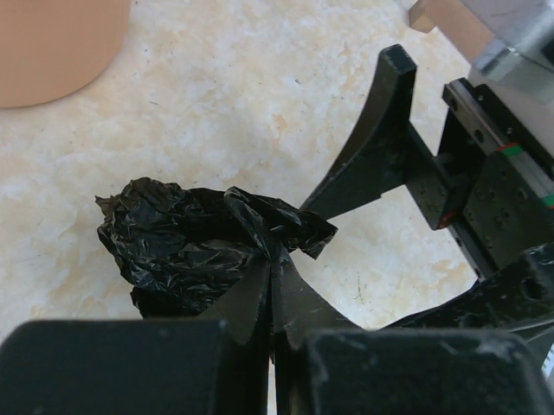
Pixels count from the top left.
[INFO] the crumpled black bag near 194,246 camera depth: 17.0 cm
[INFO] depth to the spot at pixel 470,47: 10.7 cm
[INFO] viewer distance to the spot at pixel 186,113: 35.6 cm
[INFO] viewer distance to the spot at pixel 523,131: 13.9 cm
